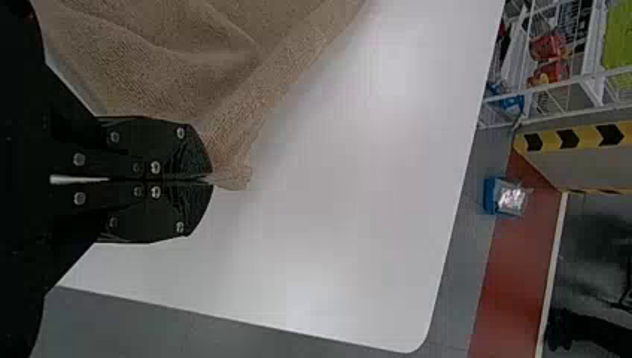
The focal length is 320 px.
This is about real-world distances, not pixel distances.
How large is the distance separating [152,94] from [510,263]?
2.445 meters

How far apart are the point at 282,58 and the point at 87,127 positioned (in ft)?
0.649

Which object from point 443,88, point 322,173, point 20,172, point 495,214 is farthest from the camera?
point 495,214

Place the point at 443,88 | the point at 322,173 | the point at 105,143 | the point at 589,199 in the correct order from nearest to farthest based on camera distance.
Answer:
the point at 105,143 → the point at 322,173 → the point at 443,88 → the point at 589,199

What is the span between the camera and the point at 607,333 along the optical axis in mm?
2624

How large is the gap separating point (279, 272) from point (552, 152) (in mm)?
2345

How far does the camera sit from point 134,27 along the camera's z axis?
0.255 metres

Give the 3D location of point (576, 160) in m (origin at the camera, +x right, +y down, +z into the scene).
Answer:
(1.634, -0.111, 2.052)

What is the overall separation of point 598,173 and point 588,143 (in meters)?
0.429

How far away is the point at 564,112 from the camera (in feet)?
4.903

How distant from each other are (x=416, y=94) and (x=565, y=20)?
2414mm

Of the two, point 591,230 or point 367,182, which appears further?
point 591,230

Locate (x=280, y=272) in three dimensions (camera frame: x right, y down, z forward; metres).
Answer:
(-0.041, 0.097, 0.331)

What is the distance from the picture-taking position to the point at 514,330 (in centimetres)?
215.6

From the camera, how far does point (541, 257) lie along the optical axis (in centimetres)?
238.9

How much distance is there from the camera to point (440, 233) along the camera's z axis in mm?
468

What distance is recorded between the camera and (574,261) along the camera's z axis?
270.5 cm

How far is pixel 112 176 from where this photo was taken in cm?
13.5

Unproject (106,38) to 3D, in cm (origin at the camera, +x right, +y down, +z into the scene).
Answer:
(-15.4, -10.0, 23.0)

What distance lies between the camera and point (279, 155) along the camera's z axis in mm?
332

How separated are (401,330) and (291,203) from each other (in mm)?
235

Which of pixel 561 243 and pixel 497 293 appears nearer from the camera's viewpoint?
pixel 497 293

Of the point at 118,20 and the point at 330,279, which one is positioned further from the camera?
the point at 330,279
